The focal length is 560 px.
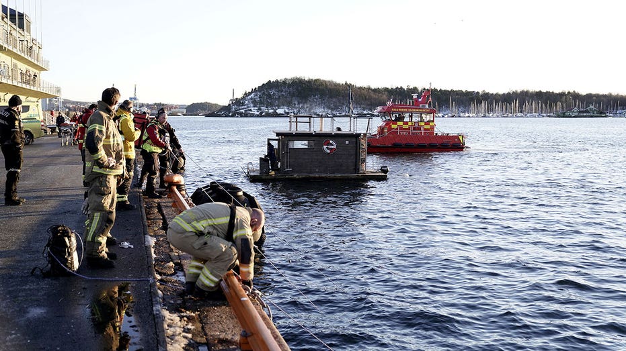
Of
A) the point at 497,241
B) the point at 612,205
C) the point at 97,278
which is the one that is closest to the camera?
the point at 97,278

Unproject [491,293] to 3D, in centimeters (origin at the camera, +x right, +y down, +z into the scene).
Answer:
(367, 243, 1145)

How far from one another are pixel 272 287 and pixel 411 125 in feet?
113

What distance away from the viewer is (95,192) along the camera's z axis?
741 centimetres

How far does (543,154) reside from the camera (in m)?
50.0

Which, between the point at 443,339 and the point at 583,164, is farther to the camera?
the point at 583,164

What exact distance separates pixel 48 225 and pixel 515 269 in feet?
33.3

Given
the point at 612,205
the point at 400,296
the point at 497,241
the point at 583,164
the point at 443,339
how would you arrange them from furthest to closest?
the point at 583,164 → the point at 612,205 → the point at 497,241 → the point at 400,296 → the point at 443,339

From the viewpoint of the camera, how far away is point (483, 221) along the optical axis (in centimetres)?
1905

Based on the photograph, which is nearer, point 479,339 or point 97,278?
point 97,278

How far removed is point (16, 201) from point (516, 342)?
9950 millimetres

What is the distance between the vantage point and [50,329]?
565 centimetres

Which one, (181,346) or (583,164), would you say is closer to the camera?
(181,346)

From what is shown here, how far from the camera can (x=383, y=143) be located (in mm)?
43344

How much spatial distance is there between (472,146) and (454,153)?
583 inches

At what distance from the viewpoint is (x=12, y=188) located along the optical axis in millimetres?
11188

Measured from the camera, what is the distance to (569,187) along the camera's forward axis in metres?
28.0

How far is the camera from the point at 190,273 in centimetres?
729

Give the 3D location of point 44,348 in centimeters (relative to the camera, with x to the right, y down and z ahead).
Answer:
(-253, 163, 525)

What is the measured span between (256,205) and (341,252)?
4180 millimetres

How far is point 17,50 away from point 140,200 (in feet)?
109

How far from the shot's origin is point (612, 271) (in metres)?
13.2

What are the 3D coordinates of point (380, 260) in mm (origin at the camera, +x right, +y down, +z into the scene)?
(1678, 2094, 13773)
